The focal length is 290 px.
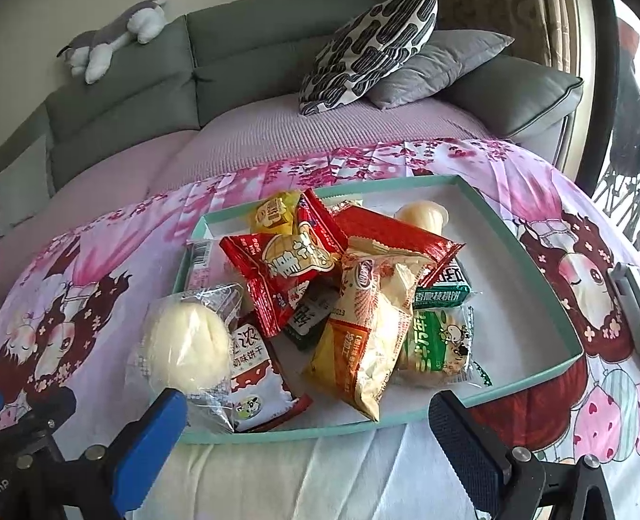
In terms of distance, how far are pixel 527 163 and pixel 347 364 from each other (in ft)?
1.50

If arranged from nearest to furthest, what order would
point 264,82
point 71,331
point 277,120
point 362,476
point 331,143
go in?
point 362,476 < point 71,331 < point 331,143 < point 277,120 < point 264,82

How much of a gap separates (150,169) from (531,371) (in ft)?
2.76

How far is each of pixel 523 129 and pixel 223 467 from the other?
71.1 centimetres

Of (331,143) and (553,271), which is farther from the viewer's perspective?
(331,143)

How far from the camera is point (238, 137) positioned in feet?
1.85

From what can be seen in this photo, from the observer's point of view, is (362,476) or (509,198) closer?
(362,476)

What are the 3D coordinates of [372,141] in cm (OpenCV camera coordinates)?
(8.9, -20.3, 46.6)

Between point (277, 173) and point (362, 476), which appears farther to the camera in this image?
point (277, 173)

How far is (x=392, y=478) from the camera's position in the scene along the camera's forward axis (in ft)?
0.42

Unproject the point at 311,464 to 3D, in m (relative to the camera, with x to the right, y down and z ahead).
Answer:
(-0.004, 0.118, 0.141)

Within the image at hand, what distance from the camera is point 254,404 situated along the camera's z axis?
5.88 inches

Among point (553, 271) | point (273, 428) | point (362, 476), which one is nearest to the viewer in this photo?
point (362, 476)

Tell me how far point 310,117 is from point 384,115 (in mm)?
151

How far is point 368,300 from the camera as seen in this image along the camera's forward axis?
14.8 cm

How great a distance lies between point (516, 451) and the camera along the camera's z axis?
5.7 cm

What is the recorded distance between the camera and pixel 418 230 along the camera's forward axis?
0.22 meters

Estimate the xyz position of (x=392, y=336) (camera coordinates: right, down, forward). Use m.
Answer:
(0.039, 0.040, 0.149)

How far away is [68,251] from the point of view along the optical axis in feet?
1.26

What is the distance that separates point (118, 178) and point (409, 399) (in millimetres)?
859

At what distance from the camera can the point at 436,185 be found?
12.06 inches

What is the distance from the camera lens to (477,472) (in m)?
0.06

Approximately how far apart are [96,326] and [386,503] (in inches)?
12.80
